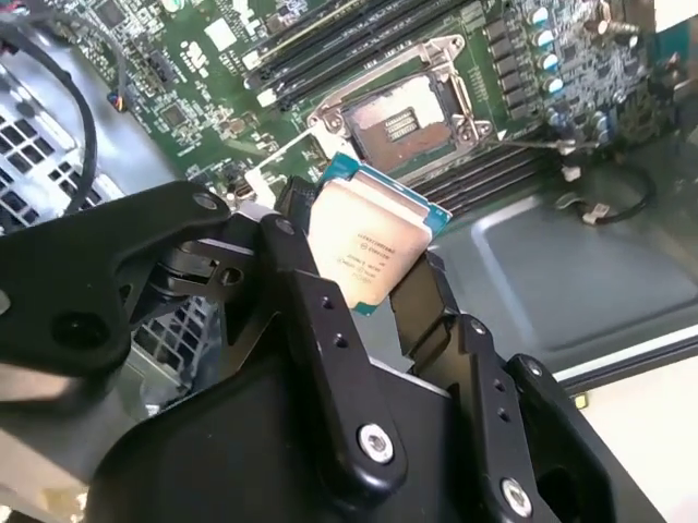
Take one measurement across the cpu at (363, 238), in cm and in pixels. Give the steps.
Actual size ≈ 4.0 cm
Endpoints: (310, 207), (412, 267)
Size in pixels = √((412 - 310)² + (267 - 207)²) = 118 px
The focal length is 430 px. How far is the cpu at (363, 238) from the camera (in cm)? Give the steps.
Distance from the camera = focal length × actual size / size in pixels = 430 × 4.0 / 118 = 14.6 cm
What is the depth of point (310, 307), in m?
0.085
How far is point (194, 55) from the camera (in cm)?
24.6
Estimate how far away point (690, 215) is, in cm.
23.2
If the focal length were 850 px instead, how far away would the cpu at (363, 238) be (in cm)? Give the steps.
Distance from the camera = focal length × actual size / size in pixels = 850 × 4.0 / 118 = 28.8 cm
